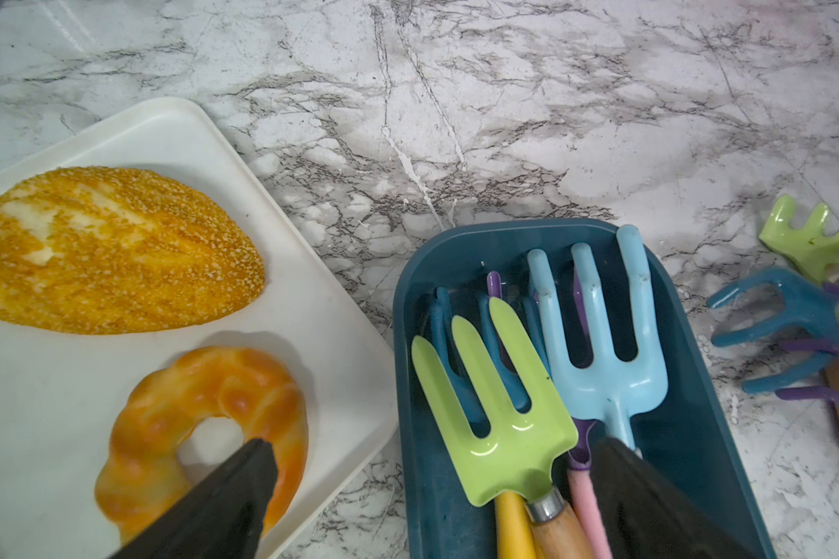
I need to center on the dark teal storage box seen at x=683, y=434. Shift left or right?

right

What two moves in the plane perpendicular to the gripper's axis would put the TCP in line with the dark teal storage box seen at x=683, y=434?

right by 13.9 cm, down by 7.2 cm

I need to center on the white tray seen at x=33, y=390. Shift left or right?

left

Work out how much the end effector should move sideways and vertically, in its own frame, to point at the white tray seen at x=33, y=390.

left by 23.4 cm, down by 6.4 cm

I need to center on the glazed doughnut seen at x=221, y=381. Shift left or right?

left

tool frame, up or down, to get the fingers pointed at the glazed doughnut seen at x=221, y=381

down

